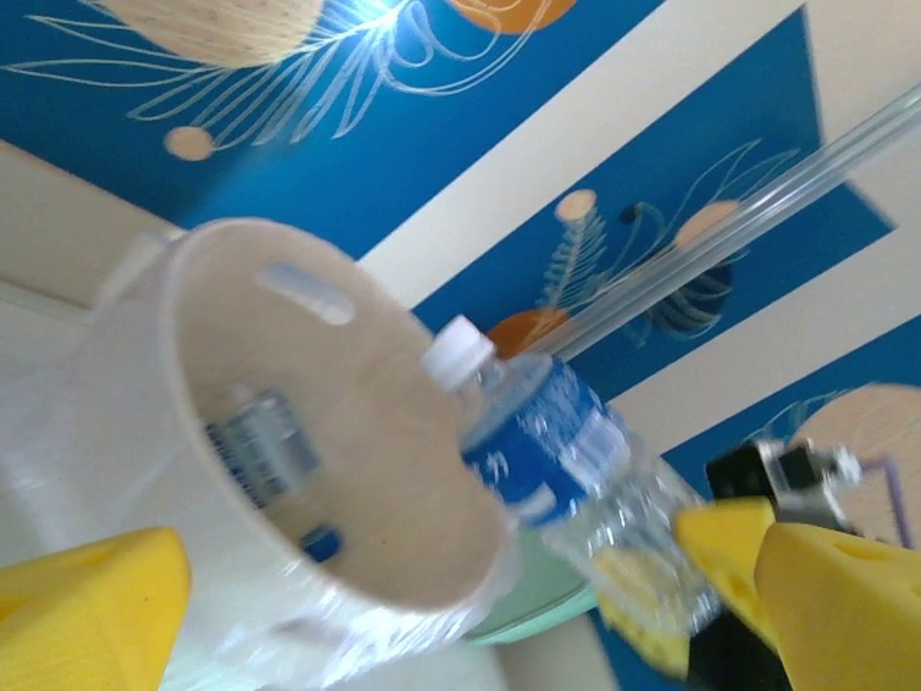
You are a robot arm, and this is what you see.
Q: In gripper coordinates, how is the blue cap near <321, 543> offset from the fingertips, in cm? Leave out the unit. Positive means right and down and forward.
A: [-11.5, 26.6, 26.8]
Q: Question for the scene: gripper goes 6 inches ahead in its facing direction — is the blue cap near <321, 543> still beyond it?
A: Yes.
